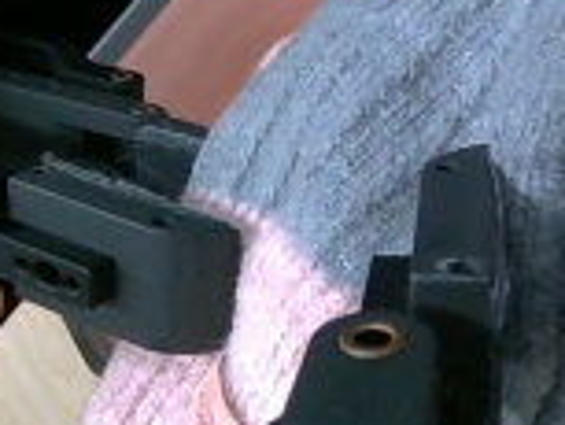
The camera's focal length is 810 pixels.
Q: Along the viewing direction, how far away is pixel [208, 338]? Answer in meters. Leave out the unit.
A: 0.134
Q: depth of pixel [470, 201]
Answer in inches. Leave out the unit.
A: 3.4
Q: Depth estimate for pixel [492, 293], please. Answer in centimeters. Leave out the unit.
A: 7.0
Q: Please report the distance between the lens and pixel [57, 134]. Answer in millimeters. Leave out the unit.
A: 193
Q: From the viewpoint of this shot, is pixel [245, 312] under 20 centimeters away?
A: Yes
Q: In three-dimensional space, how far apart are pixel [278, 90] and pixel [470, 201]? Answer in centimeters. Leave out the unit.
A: 6.8
